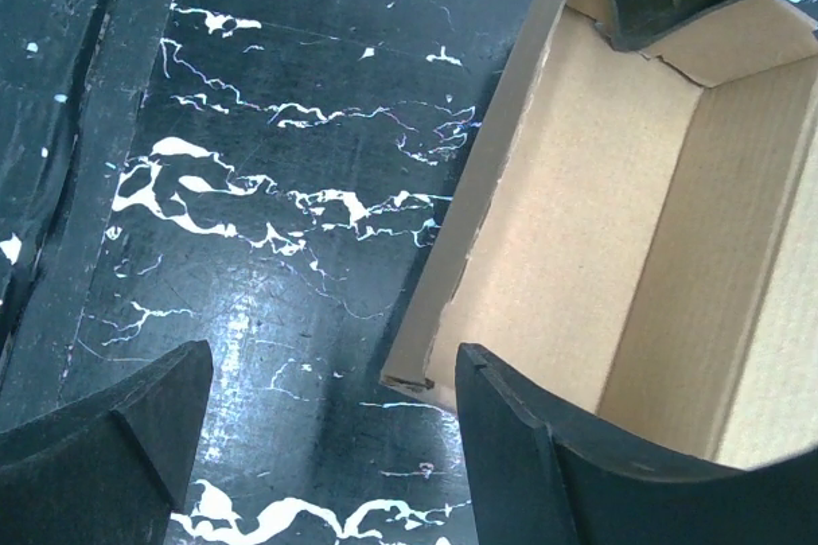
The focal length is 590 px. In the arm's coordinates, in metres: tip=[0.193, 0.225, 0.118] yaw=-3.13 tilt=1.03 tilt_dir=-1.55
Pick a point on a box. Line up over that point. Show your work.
Box: pixel (593, 275)
Going straight down, the gripper lands at: (341, 365)
Gap right in the image ≈ 0.108 m
Gap up in the image ≈ 0.037 m
Image right, in the arm's axes = (cos(yaw), sin(yaw)) = (cos(-3.13), sin(-3.13)) = (-1.000, -0.012)
Image up, in the arm's axes = (-sin(yaw), cos(yaw)) = (0.012, -1.000)
Move = gap right × image right + gap up × image up = 0.108 × (-1.000, -0.012) + 0.037 × (0.012, -1.000) = (-0.108, -0.038) m
Goal = tip + move = (0.193, 0.225) + (-0.108, -0.038) = (0.085, 0.187) m
Distance to move = √((-0.108)² + (-0.038)²) = 0.114 m
Lined up before moving (within 0.02 m)? 0.114 ≥ 0.02, so no
